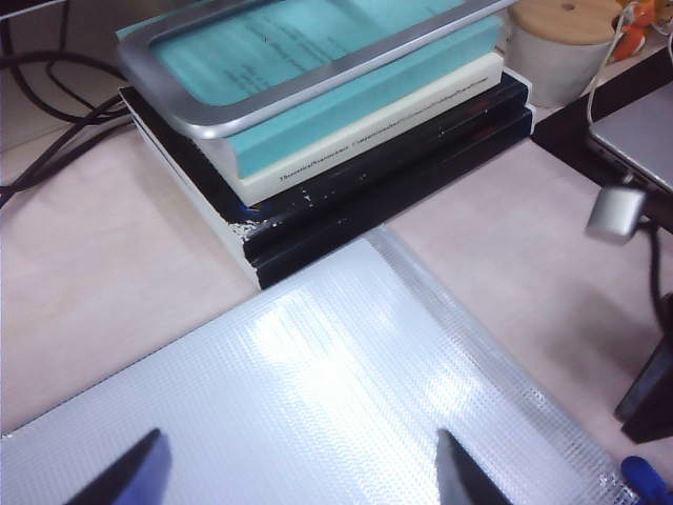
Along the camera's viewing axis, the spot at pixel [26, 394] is 29.7 cm out.
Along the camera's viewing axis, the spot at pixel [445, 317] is 33.0 cm out.
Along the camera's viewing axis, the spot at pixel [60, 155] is 42.1 cm out.
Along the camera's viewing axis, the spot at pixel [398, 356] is 31.2 cm out.
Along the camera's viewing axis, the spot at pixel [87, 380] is 30.3 cm out.
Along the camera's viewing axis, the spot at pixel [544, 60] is 43.1 cm out.
